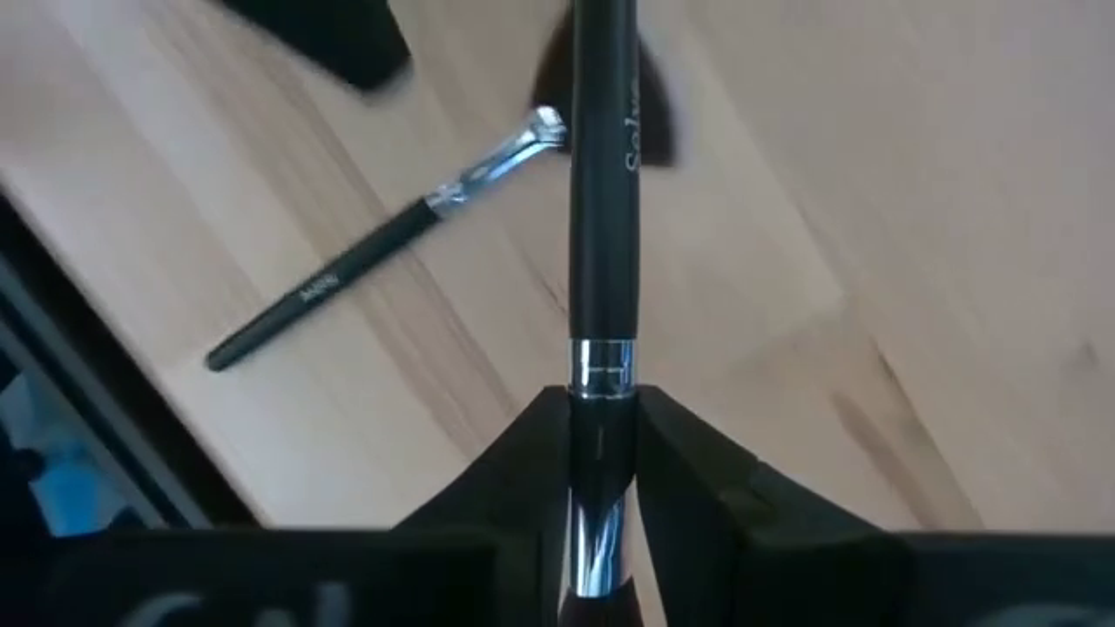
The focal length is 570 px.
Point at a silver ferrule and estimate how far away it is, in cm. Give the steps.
Position in the image: (540, 136)
Opposite edges: (439, 214), (560, 116)
Size in pixels = sqrt((560 - 439)**2 + (214 - 116)**2) = 156 px
Real size ~ 4.1 cm
Depth = focal length * real size / size in pixels = 570 * 4.1 / 156 = 15.0 cm
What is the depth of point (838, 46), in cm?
14.3
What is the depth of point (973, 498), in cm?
16.9
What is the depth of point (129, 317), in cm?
16.6
